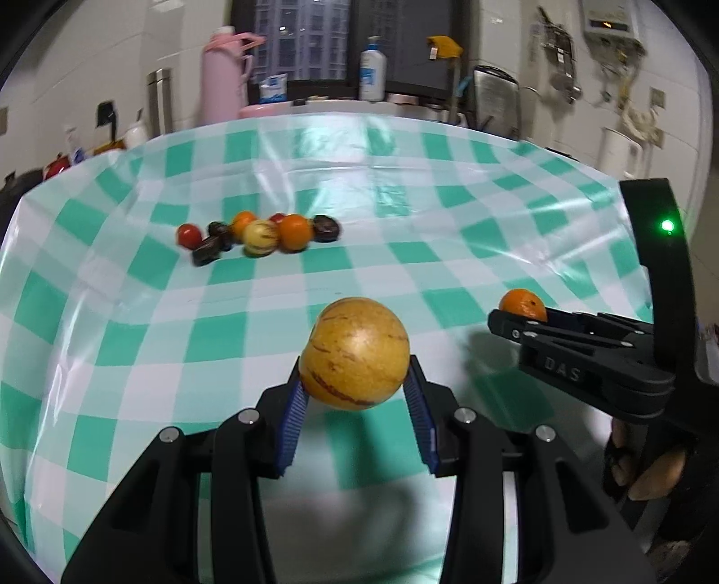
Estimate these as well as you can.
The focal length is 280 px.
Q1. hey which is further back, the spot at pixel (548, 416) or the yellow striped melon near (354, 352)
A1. The spot at pixel (548, 416)

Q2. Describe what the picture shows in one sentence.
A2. A black gripper holds a round yellow fruit with brown streaks above a green and white checked tablecloth, with a second gripper holding an orange fruit on the right and more small fruits on the table behind.

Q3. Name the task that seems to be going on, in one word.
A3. Grasping

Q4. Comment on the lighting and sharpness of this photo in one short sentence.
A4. The scene is lit well enough to see clearly, with glare on the shiny tablecloth and a fairly sharp focus.

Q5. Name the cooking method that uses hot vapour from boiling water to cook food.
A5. Steaming

